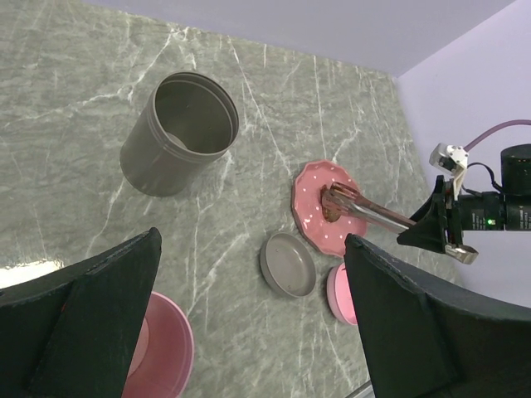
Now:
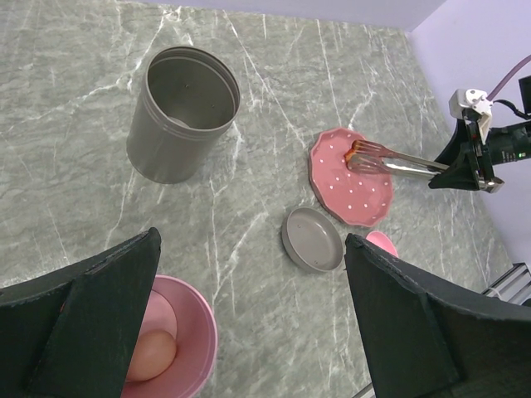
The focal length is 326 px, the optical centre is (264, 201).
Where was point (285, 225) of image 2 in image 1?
[264, 248]
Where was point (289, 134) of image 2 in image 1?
[277, 161]
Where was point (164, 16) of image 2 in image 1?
[171, 34]
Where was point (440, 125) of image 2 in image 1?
[416, 167]
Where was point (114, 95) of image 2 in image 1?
[114, 104]
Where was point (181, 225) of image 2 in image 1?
[164, 238]
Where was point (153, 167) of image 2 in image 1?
[144, 178]
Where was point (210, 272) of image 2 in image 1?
[187, 287]
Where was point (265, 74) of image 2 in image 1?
[260, 101]
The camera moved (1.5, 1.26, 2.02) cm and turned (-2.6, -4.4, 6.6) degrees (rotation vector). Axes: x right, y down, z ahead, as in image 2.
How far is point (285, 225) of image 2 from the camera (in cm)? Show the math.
Match in image 1: (264, 248)
Lens distortion: small
Corrected for the turn = (264, 248) rotated by (2.6, 4.4, -6.6) degrees = (294, 231)
Disparity in x = 294 - 285 = 9 px, too small to triangulate
Depth ≈ 49.6 cm
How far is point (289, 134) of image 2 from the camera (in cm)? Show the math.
Match in image 1: (277, 161)
Lens distortion: small
Corrected for the turn = (277, 161) rotated by (2.6, 4.4, -6.6) degrees = (297, 143)
Disparity in y = 143 - 134 = 9 px, too small to triangulate
Depth ≈ 59.1 cm
